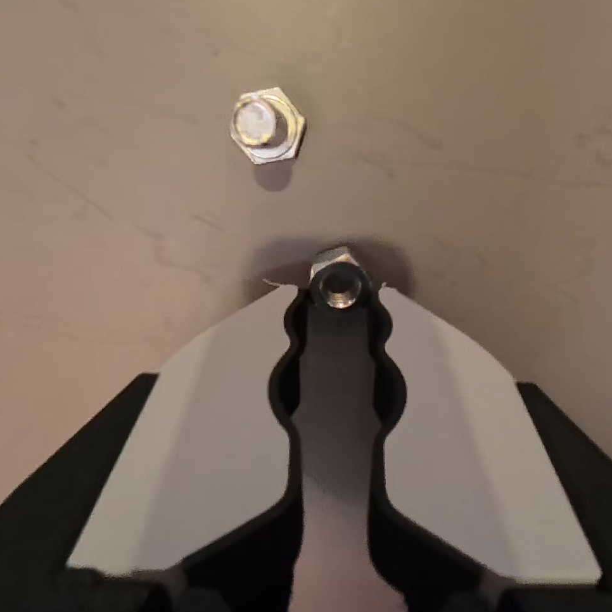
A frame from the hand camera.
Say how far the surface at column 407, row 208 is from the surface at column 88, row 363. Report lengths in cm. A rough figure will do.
10 centimetres
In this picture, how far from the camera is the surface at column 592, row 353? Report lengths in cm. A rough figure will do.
15 centimetres
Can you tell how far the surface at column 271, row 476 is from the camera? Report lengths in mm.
75 millimetres
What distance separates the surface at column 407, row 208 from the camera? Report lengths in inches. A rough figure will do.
6 inches
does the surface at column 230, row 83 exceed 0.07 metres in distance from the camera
Yes
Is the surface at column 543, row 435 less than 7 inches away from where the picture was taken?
Yes
